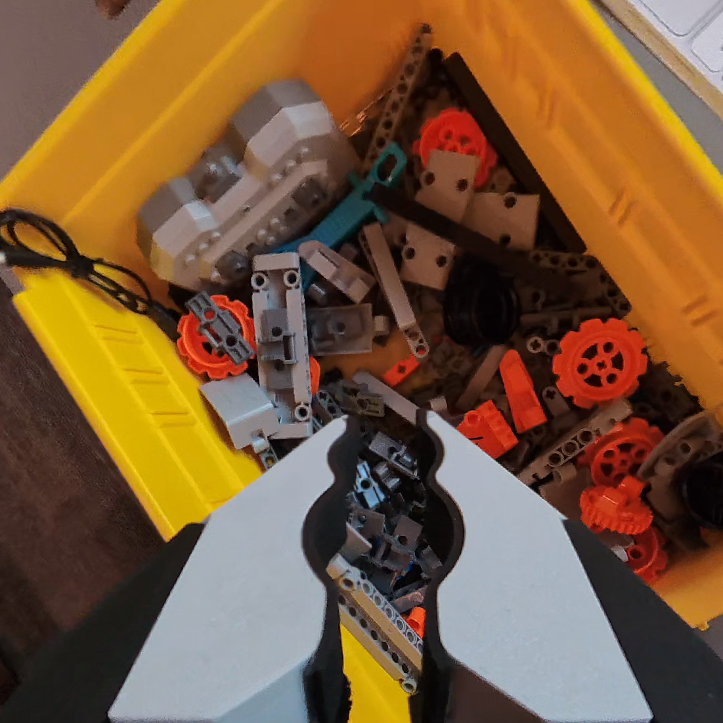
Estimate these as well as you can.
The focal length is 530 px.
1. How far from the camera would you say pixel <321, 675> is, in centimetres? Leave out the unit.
6.5
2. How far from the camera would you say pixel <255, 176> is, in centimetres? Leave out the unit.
24.5
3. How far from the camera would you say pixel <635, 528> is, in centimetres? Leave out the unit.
20.0
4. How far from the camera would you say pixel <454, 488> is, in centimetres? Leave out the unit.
9.9
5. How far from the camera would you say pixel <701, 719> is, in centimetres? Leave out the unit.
5.4
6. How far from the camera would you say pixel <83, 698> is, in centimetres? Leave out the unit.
6.1
